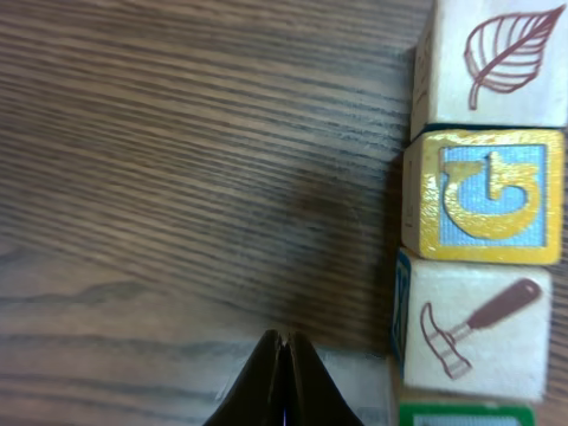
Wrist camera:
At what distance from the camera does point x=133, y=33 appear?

Estimated at 5.2in.

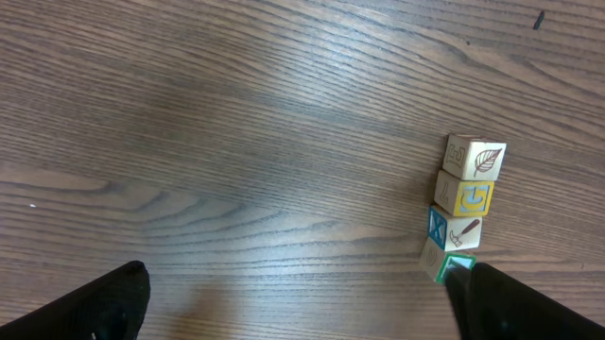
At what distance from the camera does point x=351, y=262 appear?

Estimated at 11.1in.

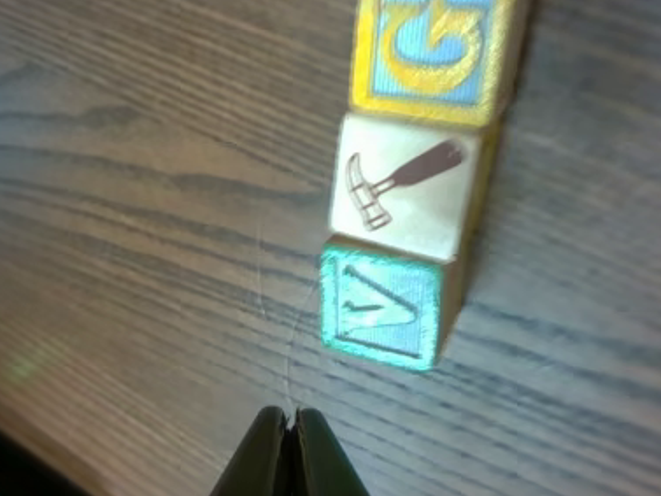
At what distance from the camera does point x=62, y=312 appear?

Estimated at 9.4in.

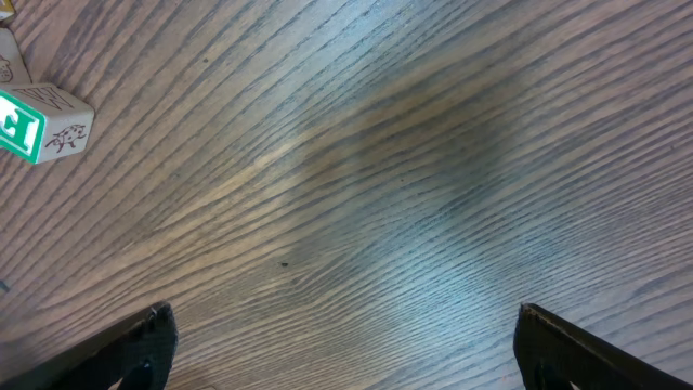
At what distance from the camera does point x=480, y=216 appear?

Estimated at 7.4in.

